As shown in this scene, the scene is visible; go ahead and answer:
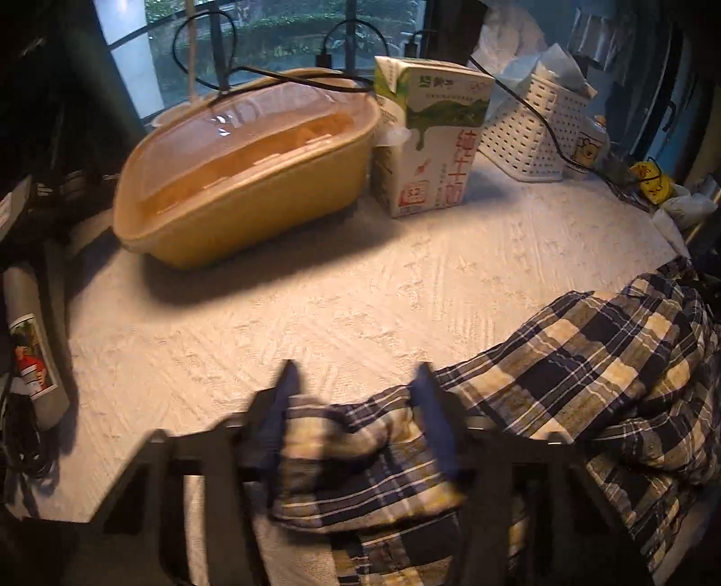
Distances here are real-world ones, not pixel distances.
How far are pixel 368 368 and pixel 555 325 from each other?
0.104 meters

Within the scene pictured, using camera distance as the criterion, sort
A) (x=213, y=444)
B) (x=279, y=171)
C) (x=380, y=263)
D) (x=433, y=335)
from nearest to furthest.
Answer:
(x=213, y=444) < (x=279, y=171) < (x=433, y=335) < (x=380, y=263)

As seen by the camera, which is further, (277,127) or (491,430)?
(277,127)

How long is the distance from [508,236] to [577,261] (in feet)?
0.230

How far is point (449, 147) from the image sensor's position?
152mm

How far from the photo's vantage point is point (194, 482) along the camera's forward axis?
0.305 ft

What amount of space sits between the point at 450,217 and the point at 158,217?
0.186 m

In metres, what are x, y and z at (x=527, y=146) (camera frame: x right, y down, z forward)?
(0.160, -0.144, 0.196)

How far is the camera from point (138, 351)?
0.121m

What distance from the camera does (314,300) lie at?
14.7 centimetres

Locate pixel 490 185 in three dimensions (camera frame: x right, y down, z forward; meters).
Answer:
(0.123, -0.105, 0.219)

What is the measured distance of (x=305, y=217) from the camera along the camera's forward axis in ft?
0.523

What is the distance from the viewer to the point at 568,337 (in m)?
0.115

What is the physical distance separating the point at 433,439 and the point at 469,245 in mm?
133

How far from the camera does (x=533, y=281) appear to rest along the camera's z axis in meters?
0.161

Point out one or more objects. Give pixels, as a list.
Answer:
- plaid pants (586, 360)

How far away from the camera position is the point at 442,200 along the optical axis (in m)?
0.188

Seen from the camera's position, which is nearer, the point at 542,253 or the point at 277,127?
the point at 277,127
